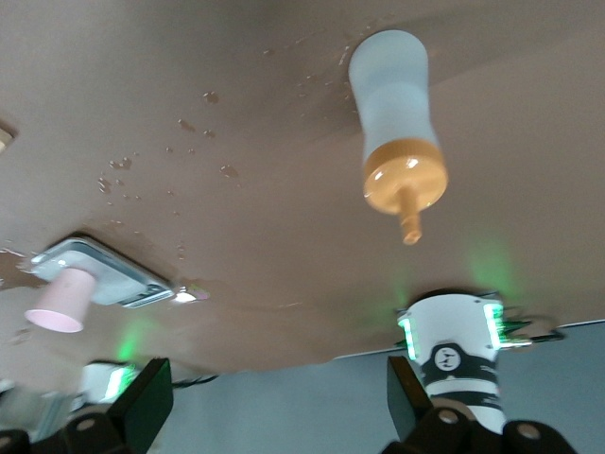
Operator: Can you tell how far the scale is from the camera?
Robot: Approximately 61.5cm.
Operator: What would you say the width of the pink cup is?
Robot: I'd say 7.3cm.
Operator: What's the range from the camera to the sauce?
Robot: Roughly 24.8cm.
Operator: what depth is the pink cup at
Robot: Looks like 55.2cm.
